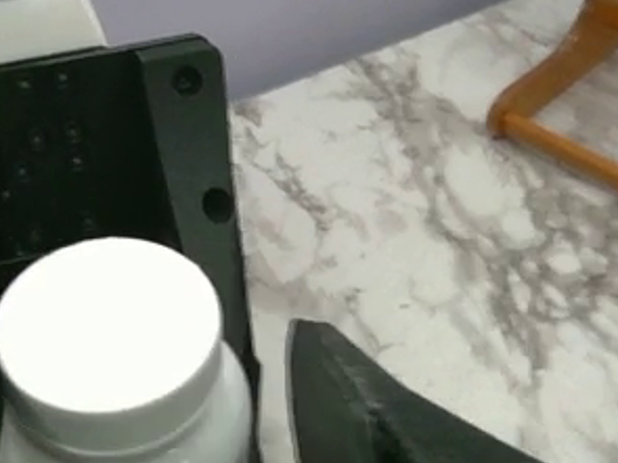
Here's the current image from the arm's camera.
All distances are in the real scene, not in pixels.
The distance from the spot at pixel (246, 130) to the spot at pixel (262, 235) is 12.8cm.
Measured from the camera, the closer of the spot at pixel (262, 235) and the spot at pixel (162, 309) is the spot at pixel (162, 309).
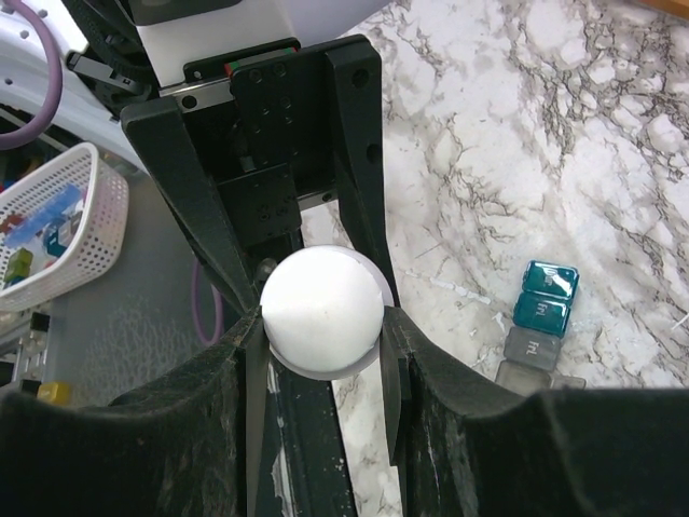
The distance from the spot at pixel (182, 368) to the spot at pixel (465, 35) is 54.7cm.
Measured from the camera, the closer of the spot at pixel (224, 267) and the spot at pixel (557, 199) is the spot at pixel (224, 267).
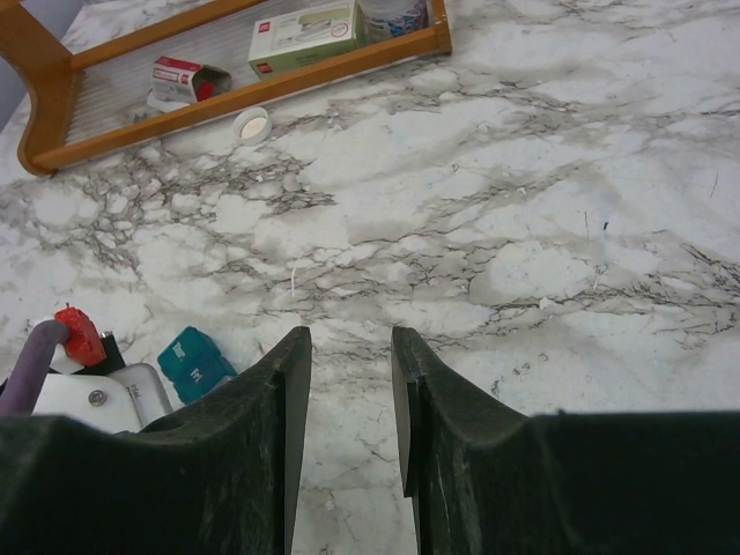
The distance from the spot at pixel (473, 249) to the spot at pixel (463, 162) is 8.0cm.
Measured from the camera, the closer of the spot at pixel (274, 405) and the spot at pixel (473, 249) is the spot at pixel (274, 405).
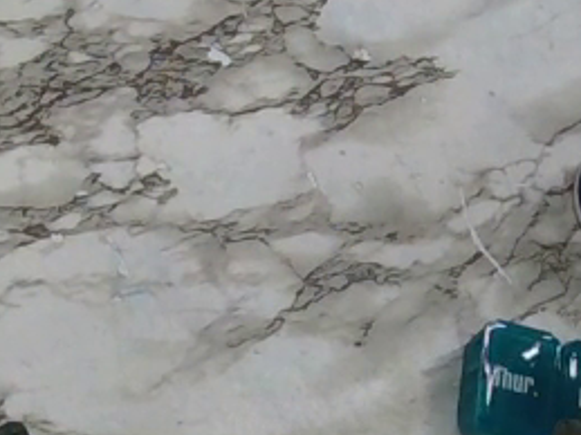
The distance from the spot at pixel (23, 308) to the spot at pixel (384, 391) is 11.8cm.
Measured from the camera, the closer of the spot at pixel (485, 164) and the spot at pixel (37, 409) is the spot at pixel (37, 409).
